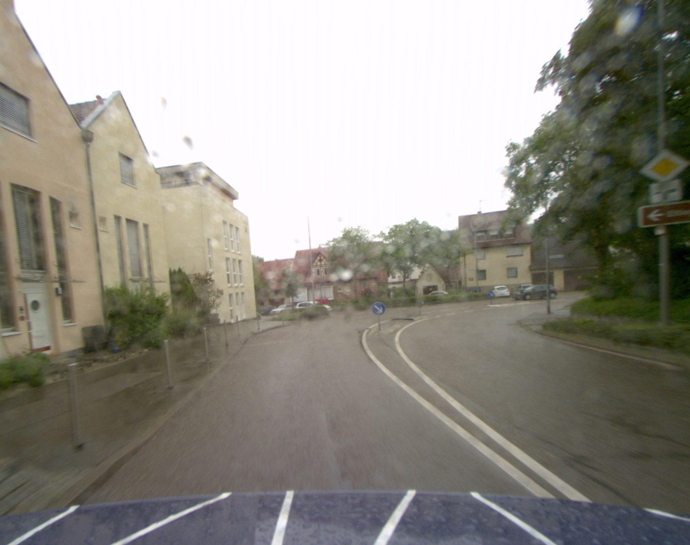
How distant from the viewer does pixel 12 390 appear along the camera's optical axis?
19.8ft

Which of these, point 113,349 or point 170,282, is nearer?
point 113,349

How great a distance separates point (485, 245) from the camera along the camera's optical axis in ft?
177

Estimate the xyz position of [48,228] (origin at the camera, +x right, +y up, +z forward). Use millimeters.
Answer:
(-8964, 1357, 9803)

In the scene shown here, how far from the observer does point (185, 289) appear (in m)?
17.6

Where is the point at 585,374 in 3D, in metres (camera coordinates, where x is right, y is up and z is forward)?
(4.57, -2.04, 7.63)

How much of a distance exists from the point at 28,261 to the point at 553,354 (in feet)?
48.4

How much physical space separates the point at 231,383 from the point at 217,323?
1463 centimetres

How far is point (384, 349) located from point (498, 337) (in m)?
5.18

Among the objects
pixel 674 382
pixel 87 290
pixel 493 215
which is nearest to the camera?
pixel 674 382

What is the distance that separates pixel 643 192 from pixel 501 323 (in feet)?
38.9

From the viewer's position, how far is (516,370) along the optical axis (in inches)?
327

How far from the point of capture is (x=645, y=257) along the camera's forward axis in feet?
48.6

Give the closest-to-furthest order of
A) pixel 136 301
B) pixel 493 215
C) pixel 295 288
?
pixel 136 301 < pixel 295 288 < pixel 493 215

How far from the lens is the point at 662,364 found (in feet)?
27.0

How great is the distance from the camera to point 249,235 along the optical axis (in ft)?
109

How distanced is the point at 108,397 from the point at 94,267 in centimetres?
730

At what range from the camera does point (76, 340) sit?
10.3 meters

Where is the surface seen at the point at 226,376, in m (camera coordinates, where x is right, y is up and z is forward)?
(-2.88, -2.51, 8.14)

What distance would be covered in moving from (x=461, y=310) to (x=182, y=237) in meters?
23.1

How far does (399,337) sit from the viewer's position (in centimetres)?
1500

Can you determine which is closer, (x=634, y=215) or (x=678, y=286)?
(x=634, y=215)

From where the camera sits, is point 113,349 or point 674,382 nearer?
point 674,382
